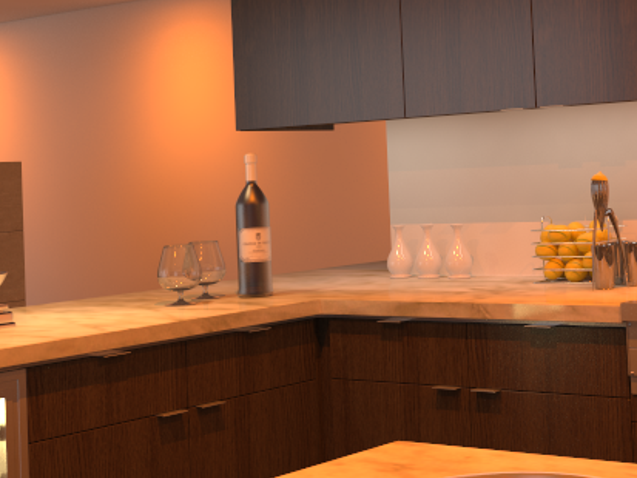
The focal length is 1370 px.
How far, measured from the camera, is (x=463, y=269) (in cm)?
387

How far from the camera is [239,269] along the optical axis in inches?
145

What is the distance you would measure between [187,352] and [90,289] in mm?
7779

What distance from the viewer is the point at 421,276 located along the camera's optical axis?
13.0 ft

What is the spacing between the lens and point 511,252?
3.91m

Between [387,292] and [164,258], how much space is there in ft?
1.88

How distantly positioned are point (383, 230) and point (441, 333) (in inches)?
220

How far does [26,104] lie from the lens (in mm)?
11285

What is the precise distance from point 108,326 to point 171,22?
23.6ft

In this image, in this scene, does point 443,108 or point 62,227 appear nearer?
point 443,108

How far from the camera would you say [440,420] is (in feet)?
10.8

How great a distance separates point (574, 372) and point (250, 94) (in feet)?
5.06

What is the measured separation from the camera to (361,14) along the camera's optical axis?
12.6 ft

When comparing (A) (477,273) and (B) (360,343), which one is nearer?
(B) (360,343)

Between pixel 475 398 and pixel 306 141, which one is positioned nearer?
pixel 475 398

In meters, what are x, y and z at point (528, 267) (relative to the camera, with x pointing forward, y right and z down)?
(3.88, 0.59, 0.08)

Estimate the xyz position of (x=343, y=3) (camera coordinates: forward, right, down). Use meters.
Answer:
(3.88, 0.07, -0.67)

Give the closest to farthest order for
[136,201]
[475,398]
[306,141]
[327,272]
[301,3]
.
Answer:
[475,398]
[301,3]
[327,272]
[306,141]
[136,201]

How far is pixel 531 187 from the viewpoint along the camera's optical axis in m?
3.85

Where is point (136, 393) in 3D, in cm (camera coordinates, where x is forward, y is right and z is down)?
(312, -39, 33)

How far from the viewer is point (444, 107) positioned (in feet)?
12.0

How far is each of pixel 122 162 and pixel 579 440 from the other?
7.84 metres

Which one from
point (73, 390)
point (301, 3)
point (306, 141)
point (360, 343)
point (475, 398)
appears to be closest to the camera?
point (73, 390)
